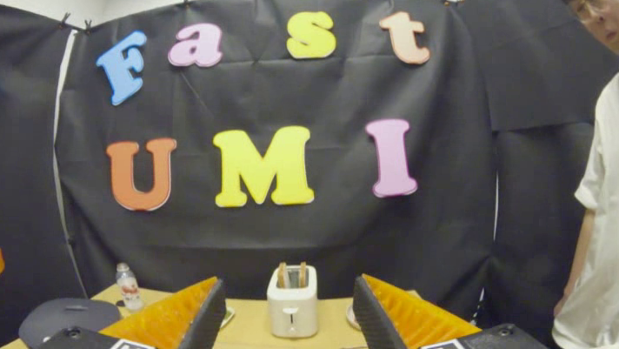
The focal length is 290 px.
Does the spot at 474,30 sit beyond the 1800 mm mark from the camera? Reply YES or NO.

NO

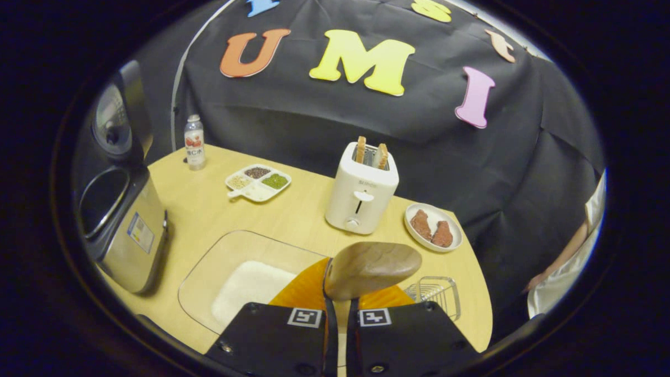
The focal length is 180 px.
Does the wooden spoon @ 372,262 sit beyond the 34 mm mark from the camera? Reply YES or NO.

YES

